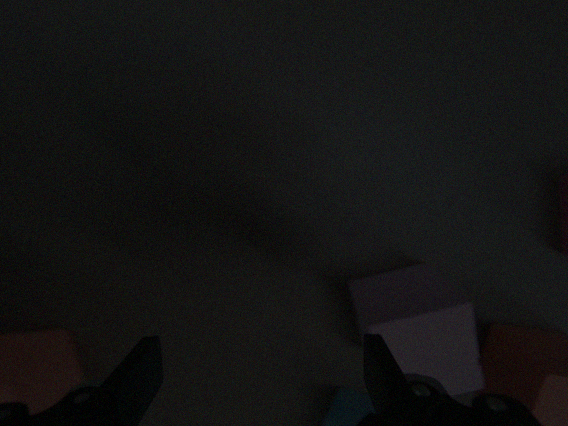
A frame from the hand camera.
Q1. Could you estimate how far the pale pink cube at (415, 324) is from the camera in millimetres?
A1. 196 millimeters.

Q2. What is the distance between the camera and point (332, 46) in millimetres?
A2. 214 millimeters.

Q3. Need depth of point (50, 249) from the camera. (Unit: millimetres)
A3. 246 millimeters.

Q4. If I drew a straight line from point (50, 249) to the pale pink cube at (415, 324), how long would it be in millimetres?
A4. 253 millimeters.

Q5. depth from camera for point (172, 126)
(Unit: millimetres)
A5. 226 millimeters.

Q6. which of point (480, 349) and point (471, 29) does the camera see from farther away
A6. Point (480, 349).

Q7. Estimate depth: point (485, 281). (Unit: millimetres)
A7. 253 millimeters.

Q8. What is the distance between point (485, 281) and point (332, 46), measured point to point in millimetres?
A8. 200 millimeters.

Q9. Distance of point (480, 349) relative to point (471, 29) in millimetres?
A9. 231 millimeters.

